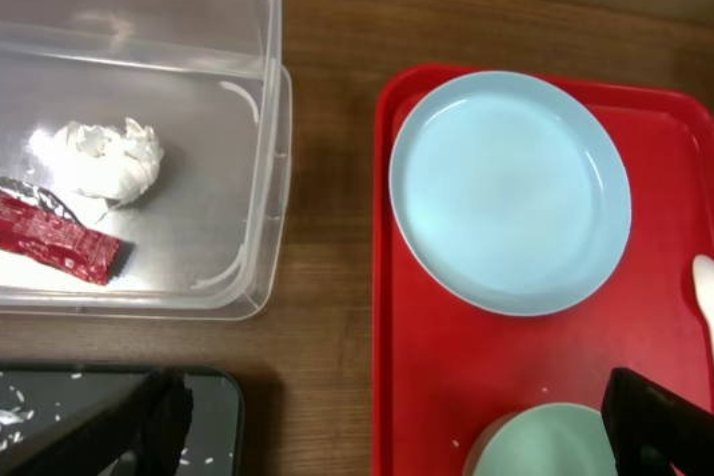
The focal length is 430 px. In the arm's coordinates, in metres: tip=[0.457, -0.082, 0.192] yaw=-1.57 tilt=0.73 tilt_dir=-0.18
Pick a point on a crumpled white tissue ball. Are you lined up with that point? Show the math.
Crumpled white tissue ball: pixel (100, 154)
Going straight down, the gripper lands at: (344, 362)
Offset right in the image ≈ -0.155 m
Offset up in the image ≈ 0.120 m
Image right, in the arm's axes = (cos(yaw), sin(yaw)) = (cos(-1.57), sin(-1.57)) = (0.001, -1.000)
Image up, in the arm's axes = (-sin(yaw), cos(yaw)) = (1.000, 0.001)
Move = offset right × image right + offset up × image up = -0.155 × (0.001, -1.000) + 0.120 × (1.000, 0.001) = (0.120, 0.155) m
New position = tip + move = (0.457, -0.082) + (0.120, 0.155) = (0.577, 0.073) m
Distance to move = √(0.120² + 0.155²) = 0.196 m
Lined up (within 0.02 m)? 0.196 ≥ 0.02, so no
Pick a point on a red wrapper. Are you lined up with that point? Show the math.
Red wrapper: pixel (43, 235)
Going straight down, the gripper lands at: (344, 362)
Offset right in the image ≈ -0.186 m
Offset up in the image ≈ 0.071 m
Image right, in the arm's axes = (cos(yaw), sin(yaw)) = (cos(-1.57), sin(-1.57)) = (0.001, -1.000)
Image up, in the arm's axes = (-sin(yaw), cos(yaw)) = (1.000, 0.001)
Move = offset right × image right + offset up × image up = -0.186 × (0.001, -1.000) + 0.071 × (1.000, 0.001) = (0.071, 0.186) m
New position = tip + move = (0.457, -0.082) + (0.071, 0.186) = (0.528, 0.104) m
Distance to move = √(0.071² + 0.186²) = 0.199 m
Lined up (within 0.02 m)? 0.199 ≥ 0.02, so no
